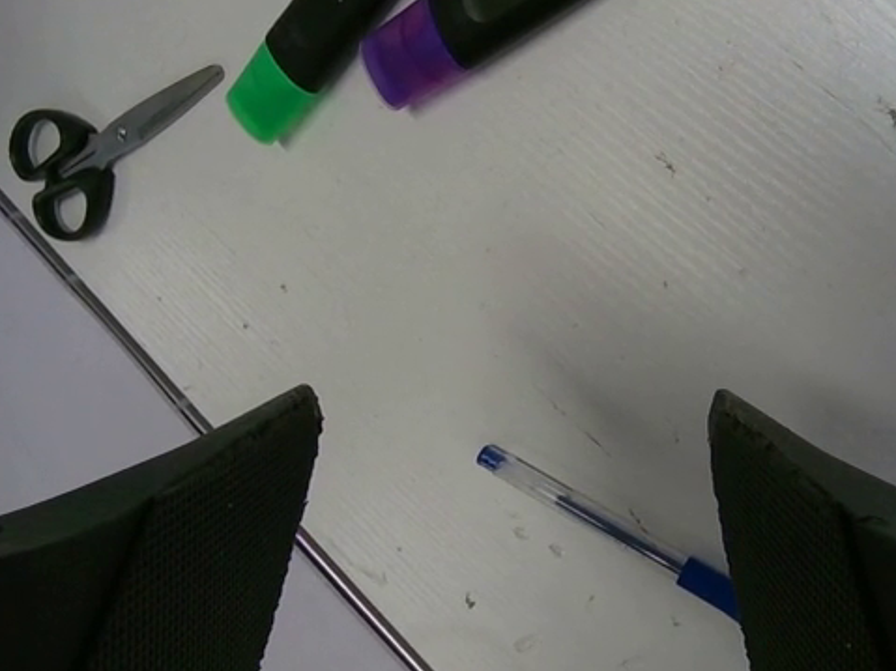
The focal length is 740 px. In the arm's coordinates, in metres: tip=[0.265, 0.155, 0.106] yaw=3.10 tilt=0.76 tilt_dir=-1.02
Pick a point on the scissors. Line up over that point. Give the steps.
Scissors: pixel (75, 171)
Going straight down, the gripper lands at: (669, 302)
Gap right in the picture ≈ -0.301 m
Gap up in the picture ≈ 0.031 m
Picture right, in the arm's axes = (cos(yaw), sin(yaw)) = (cos(3.10), sin(3.10)) = (-0.999, 0.042)
Picture up, in the arm's axes = (-sin(yaw), cos(yaw)) = (-0.042, -0.999)
Move = gap right × picture right + gap up × picture up = -0.301 × (-0.999, 0.042) + 0.031 × (-0.042, -0.999) = (0.299, -0.044) m
Target = tip + move = (0.265, 0.155) + (0.299, -0.044) = (0.564, 0.111) m
Distance to move = √(0.299² + (-0.044)²) = 0.302 m
Lined up already (within 0.02 m)? 0.302 ≥ 0.02, so no
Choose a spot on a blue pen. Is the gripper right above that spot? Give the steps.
Blue pen: pixel (698, 578)
Going straight down, the gripper lands at: (669, 302)
Gap right in the picture ≈ 0.017 m
Gap up in the picture ≈ -0.093 m
Picture right, in the arm's axes = (cos(yaw), sin(yaw)) = (cos(3.10), sin(3.10)) = (-0.999, 0.042)
Picture up, in the arm's axes = (-sin(yaw), cos(yaw)) = (-0.042, -0.999)
Move = gap right × picture right + gap up × picture up = 0.017 × (-0.999, 0.042) + (-0.093) × (-0.042, -0.999) = (-0.013, 0.094) m
Target = tip + move = (0.265, 0.155) + (-0.013, 0.094) = (0.252, 0.249) m
Distance to move = √((-0.013)² + 0.094²) = 0.095 m
Lined up (within 0.02 m)? 0.095 ≥ 0.02, so no
